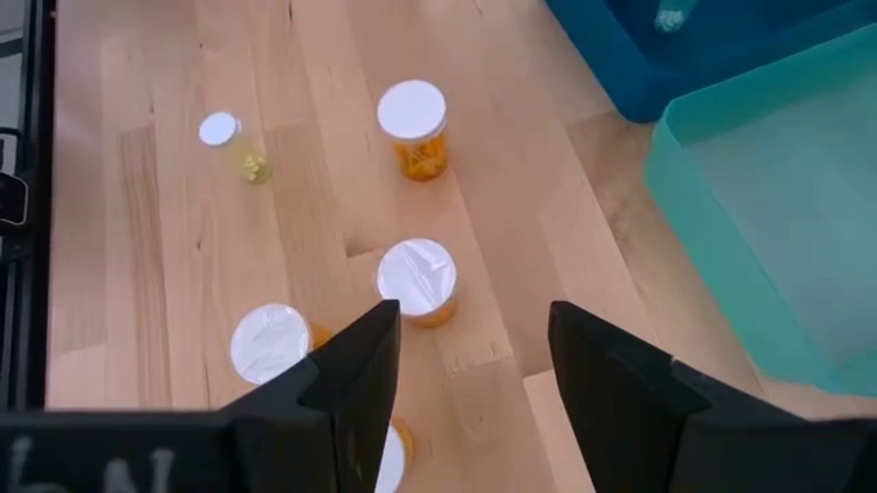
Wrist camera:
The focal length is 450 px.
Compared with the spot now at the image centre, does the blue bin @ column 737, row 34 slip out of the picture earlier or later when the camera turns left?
earlier
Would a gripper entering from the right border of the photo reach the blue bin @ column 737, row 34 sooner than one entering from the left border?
yes
